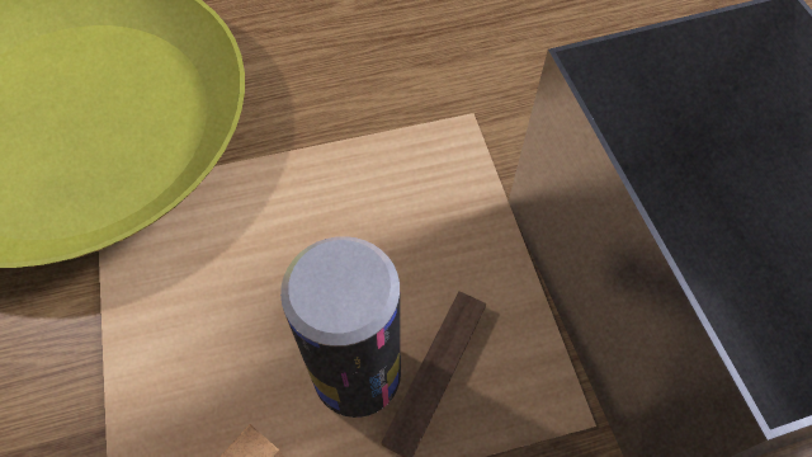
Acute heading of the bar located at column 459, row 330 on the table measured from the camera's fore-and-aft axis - 27 deg
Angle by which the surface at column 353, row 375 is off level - 90 deg
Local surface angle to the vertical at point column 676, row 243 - 90 deg
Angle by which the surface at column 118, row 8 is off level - 35 deg
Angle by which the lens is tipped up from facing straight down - 29 deg
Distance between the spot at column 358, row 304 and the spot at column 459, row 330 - 14cm
